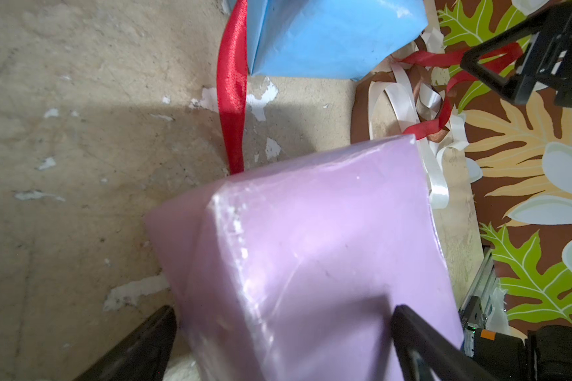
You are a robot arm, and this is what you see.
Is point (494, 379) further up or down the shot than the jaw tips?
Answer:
down
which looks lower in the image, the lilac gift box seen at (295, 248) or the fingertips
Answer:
the fingertips
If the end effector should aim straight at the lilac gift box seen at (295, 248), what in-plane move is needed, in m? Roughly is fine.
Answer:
right 0.00 meters; up 0.04 meters
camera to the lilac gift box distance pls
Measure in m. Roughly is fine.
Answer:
0.07 meters
